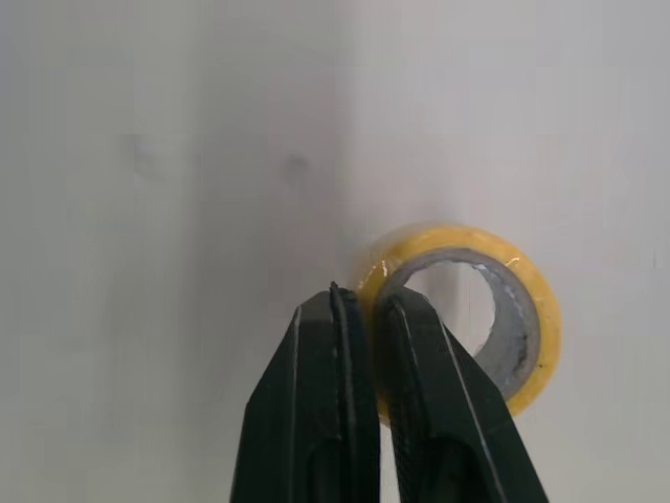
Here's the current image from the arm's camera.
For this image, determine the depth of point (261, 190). 5.1 inches
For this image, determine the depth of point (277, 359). 2.7 inches
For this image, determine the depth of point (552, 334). 3.5 inches
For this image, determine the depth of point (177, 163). 5.1 inches
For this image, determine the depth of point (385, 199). 5.2 inches
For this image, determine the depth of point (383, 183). 5.2 inches
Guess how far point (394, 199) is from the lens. 5.2 inches
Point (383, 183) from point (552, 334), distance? 2.6 inches
